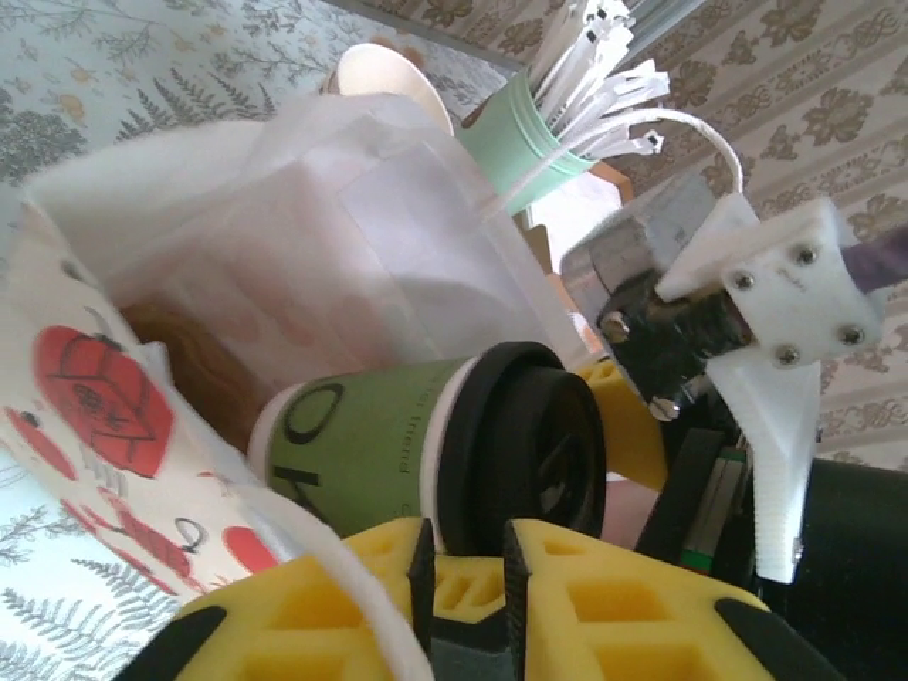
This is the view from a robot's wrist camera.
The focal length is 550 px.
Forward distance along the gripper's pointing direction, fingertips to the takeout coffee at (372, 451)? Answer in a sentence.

Measured along the approach axis, the fingertips are short of the takeout coffee at (372, 451) by 0.067 metres.

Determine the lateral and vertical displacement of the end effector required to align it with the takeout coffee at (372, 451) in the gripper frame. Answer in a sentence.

The alignment correction needed for the takeout coffee at (372, 451) in the gripper's frame is 0.028 metres to the left and 0.032 metres down.

